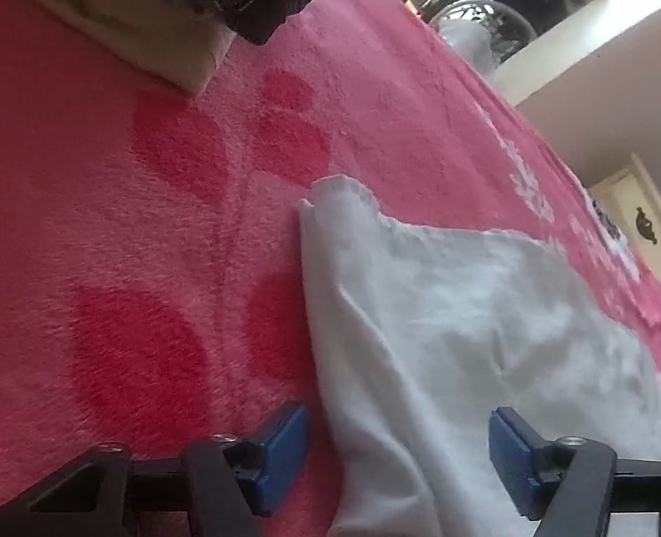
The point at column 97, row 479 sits 9.0 cm from the camera.
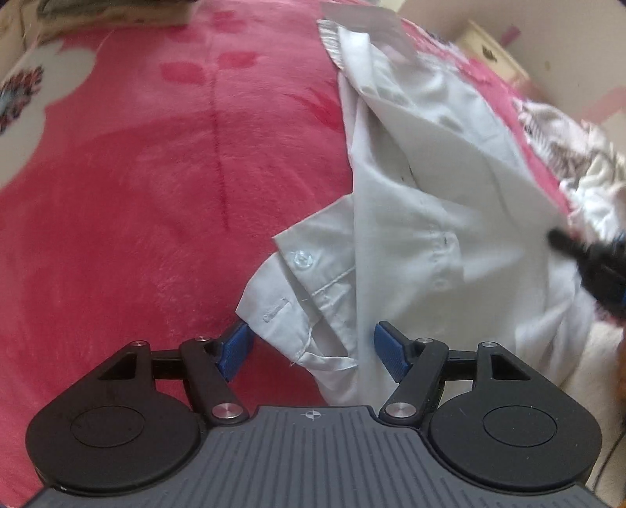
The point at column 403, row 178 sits 22.0 cm from the camera.
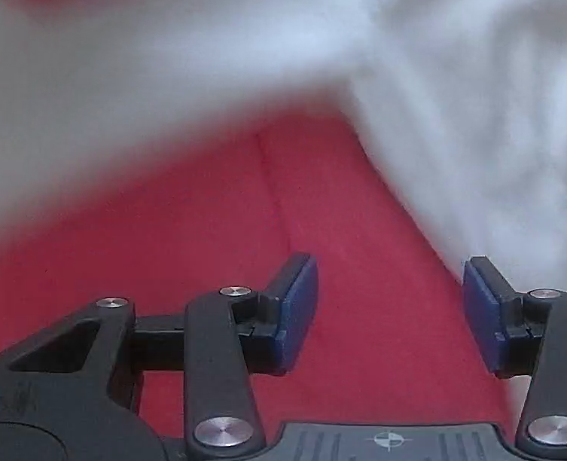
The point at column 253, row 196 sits 28.7 cm from the camera.
